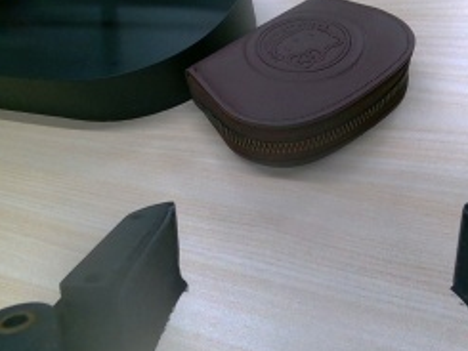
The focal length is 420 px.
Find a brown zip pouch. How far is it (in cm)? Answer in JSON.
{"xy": [297, 88], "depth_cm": 18.8}
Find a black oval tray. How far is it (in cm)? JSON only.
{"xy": [79, 48], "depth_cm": 28.4}
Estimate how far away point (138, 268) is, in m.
0.076
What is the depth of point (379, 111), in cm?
19.9
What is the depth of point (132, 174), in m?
0.208
